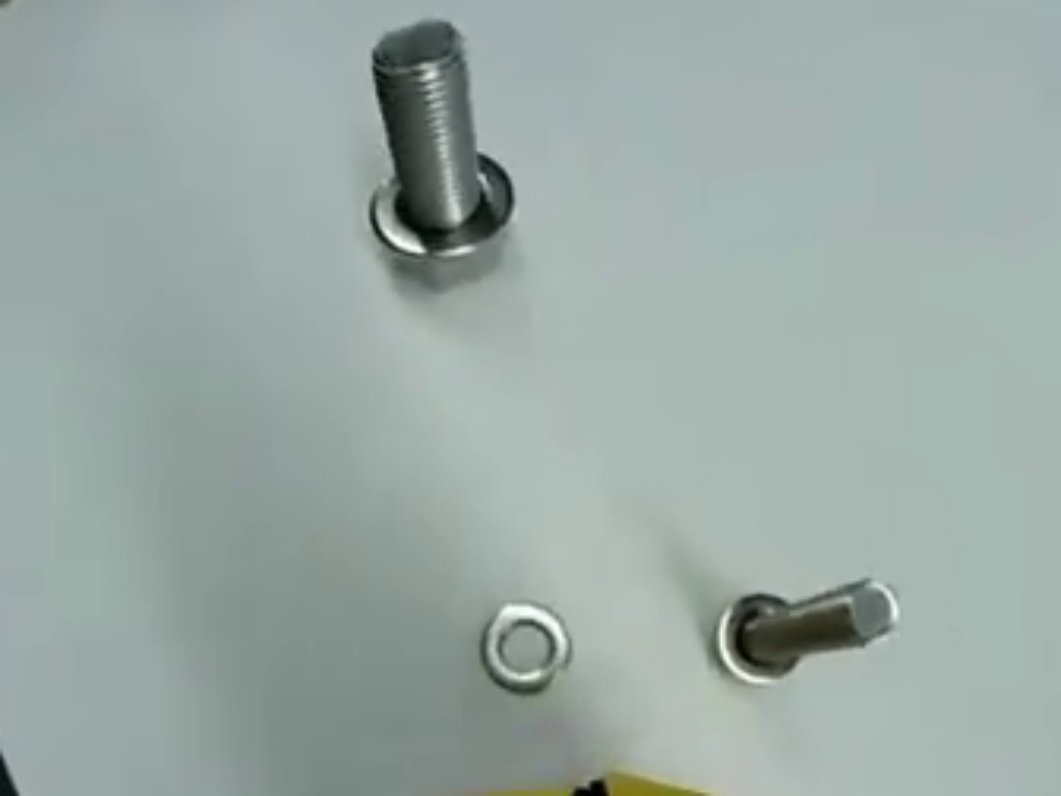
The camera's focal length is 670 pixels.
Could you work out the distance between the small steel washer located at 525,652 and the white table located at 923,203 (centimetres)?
18.4 centimetres.
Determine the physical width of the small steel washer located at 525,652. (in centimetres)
1.9 centimetres.
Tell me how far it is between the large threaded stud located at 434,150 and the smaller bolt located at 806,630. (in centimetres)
11.9 centimetres.
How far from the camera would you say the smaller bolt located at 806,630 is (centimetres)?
10.1 centimetres.
